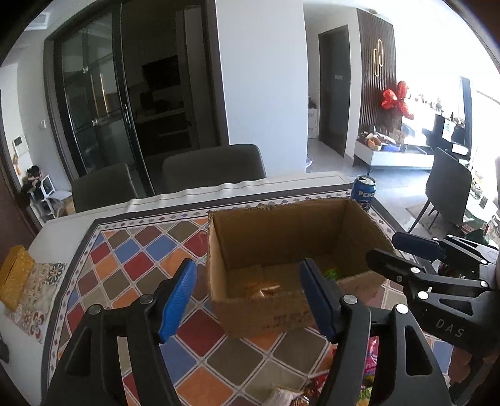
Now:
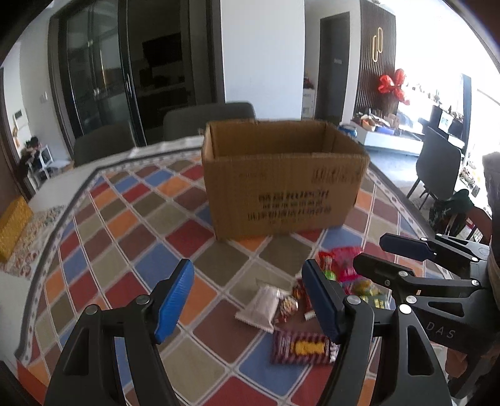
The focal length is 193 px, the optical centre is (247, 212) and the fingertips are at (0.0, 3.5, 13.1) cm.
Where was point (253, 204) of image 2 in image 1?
[268, 320]
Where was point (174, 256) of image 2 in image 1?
[187, 353]
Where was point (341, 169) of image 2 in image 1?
[364, 284]
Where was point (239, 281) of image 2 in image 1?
[253, 379]
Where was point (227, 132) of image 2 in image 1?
[234, 222]
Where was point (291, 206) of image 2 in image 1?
[307, 316]
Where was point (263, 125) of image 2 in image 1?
[275, 210]
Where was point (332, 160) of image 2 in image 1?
[355, 281]
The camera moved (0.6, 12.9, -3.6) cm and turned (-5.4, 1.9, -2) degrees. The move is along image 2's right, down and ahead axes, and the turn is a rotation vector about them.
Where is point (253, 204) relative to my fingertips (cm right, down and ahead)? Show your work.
In image 1: (268, 320)
Lens distortion: too large to triangulate
Depth: about 25.7 cm
Right of the camera = (x - centre x) * depth / focal length = (253 - 247) * 25.7 / 193 = 0.8 cm
Down from the camera = (y - centre y) * depth / focal length = (204 - 212) * 25.7 / 193 = -1.1 cm
Offset = (right, down, depth) - fingertips = (0.8, -1.1, 25.7) - (0.0, 3.5, 13.1) = (0.8, -4.6, 12.6) cm
Between the fingers? no
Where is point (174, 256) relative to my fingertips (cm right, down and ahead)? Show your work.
In image 1: (187, 353)
Lens distortion: too large to triangulate
Depth: about 29.0 cm
Right of the camera: about -11.9 cm
Down from the camera: about 7.2 cm
Offset = (right, down, depth) - fingertips = (-11.9, 7.2, 29.0) - (0.0, 3.5, 13.1) = (-11.9, 3.7, 15.9) cm
Between the fingers? no
